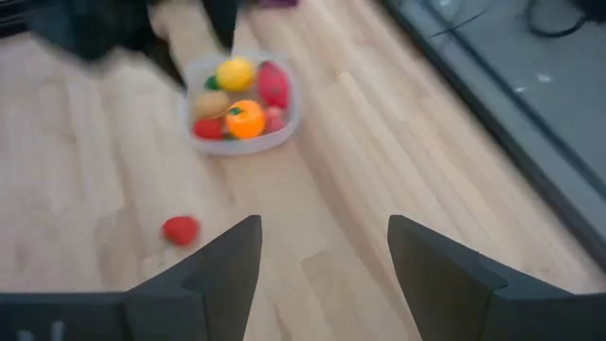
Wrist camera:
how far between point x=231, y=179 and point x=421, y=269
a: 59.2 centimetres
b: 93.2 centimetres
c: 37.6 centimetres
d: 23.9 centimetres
c
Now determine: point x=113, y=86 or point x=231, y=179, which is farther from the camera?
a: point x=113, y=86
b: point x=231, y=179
a
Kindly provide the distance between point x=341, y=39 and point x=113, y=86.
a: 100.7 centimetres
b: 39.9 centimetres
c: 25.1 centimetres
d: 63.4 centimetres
b
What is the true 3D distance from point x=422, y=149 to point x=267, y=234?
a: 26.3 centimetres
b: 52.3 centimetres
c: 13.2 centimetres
a
